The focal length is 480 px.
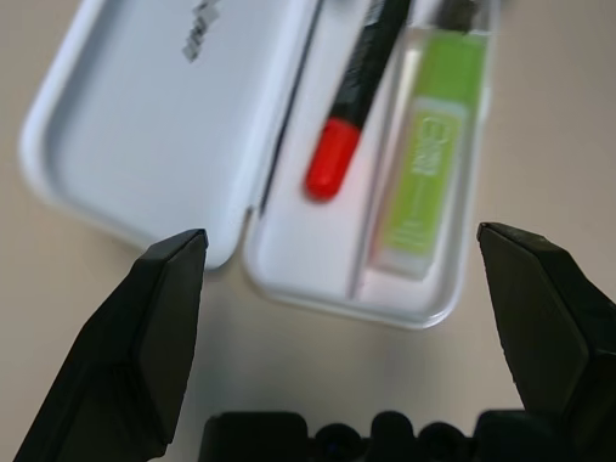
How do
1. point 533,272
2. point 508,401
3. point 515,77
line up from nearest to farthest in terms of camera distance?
point 533,272 → point 508,401 → point 515,77

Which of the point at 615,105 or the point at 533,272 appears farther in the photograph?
the point at 615,105

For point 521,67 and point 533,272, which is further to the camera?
point 521,67

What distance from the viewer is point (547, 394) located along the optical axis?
0.285 feet

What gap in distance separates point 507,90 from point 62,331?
0.713ft

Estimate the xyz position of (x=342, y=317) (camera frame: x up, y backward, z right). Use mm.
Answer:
(-33, -183, 13)

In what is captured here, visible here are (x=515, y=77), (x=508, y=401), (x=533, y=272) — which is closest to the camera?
(x=533, y=272)

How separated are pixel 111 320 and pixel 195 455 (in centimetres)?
11.1

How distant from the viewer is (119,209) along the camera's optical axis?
0.480 feet

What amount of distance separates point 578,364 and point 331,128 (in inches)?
5.53

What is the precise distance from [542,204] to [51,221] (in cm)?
20.9

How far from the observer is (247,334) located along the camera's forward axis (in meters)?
0.18

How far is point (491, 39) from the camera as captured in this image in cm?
21.9

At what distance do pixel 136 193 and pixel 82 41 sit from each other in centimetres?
4.6

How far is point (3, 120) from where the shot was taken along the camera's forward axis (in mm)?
229

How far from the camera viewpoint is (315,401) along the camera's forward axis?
175mm

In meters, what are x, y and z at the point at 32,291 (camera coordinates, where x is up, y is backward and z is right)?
(-0.025, -0.198, -0.115)

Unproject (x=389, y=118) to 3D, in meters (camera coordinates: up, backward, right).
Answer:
(0.049, -0.209, 0.036)

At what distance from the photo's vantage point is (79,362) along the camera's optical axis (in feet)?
0.25

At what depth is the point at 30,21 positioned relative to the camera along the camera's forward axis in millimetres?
250

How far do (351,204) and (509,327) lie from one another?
102 mm

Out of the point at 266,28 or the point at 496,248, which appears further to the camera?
the point at 266,28

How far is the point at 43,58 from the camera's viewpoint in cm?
24.0
